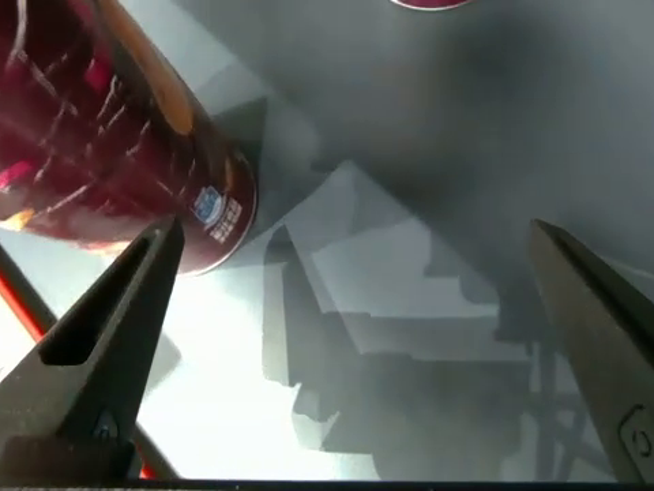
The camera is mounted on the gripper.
[request] I'd like the distance from the camera to the surface at column 166, row 445. Tell me briefly.
[reply] It's 18.2 cm away.
[request] Find the depth of the surface at column 638, row 393. Tell me briefly.
[reply] 7.9 cm.
[request] how far away is the surface at column 119, row 93 from the surface at column 288, row 321
Tell me briefly.
[reply] Looks like 11.7 cm.
[request] For this image, determine the depth of the surface at column 119, row 93. Tell me briefly.
[reply] 10.3 cm or so.
[request] Not the pixel distance, the real one: how far is the surface at column 166, row 445 from the surface at column 203, row 263? Tell me briefly.
[reply] ~7.6 cm
[request] Report the depth value at the surface at column 288, row 321. Tell me briefly.
[reply] About 19.3 cm.
[request] What depth does the camera see the surface at column 27, row 164 at? Tell me briefly.
[reply] Somewhere near 9.4 cm.
